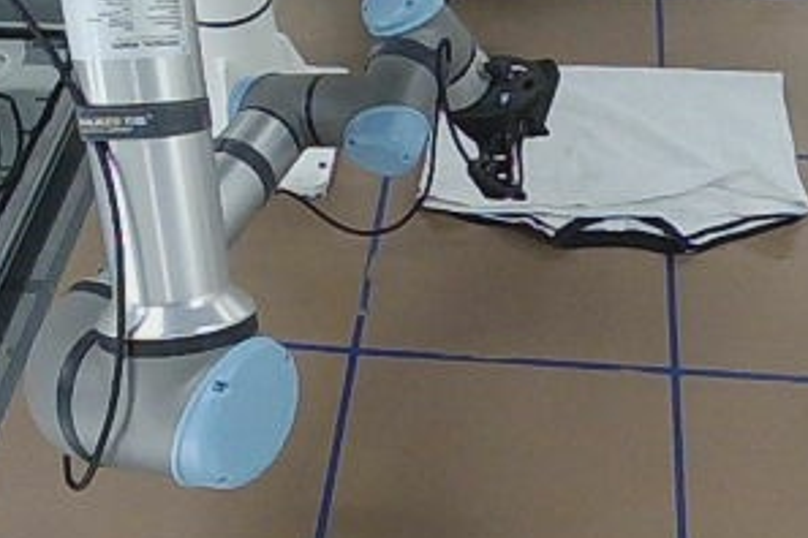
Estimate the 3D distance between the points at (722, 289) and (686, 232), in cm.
10.2
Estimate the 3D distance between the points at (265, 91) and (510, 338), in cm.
42.8
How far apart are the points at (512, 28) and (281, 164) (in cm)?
76.9
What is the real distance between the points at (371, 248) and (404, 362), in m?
0.201
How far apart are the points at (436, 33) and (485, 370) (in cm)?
41.1
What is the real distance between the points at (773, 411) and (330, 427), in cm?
53.0
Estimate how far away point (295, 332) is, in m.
1.267
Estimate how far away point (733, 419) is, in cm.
119.8
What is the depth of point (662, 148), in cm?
145.7
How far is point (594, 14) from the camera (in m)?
1.656
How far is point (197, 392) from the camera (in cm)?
70.7
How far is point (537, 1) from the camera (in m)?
1.682
